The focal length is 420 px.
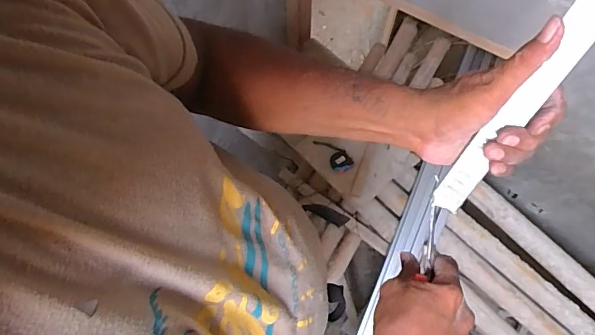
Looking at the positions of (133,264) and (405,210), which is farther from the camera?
(405,210)

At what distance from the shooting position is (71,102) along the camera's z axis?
0.712 feet

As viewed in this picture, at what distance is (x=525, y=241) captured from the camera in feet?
4.78

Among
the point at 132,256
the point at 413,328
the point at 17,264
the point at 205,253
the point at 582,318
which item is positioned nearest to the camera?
the point at 17,264

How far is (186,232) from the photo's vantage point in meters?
0.28

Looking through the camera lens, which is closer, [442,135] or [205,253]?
[205,253]

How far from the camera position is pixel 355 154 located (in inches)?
59.72

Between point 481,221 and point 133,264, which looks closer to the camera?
point 133,264

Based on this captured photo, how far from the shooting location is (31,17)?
0.21m

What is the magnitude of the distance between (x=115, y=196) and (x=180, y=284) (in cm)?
7.8

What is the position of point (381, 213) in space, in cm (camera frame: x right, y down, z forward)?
(29.5, 16.1, 148.3)

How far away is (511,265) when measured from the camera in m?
1.44

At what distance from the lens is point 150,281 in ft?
0.84

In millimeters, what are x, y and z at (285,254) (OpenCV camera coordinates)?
(-12, 82, 398)

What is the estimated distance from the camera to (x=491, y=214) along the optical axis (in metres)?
1.50

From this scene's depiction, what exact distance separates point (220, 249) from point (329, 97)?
17.9 cm

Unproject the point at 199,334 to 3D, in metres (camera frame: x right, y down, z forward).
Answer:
(-0.067, 0.114, 0.287)

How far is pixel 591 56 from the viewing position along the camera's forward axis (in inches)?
42.60

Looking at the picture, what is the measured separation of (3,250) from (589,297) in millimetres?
1695

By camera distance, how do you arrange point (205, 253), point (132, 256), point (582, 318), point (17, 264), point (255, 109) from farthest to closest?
1. point (582, 318)
2. point (255, 109)
3. point (205, 253)
4. point (132, 256)
5. point (17, 264)

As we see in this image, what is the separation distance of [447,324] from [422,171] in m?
1.19

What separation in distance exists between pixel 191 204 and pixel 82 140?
0.09m

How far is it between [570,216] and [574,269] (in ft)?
0.98
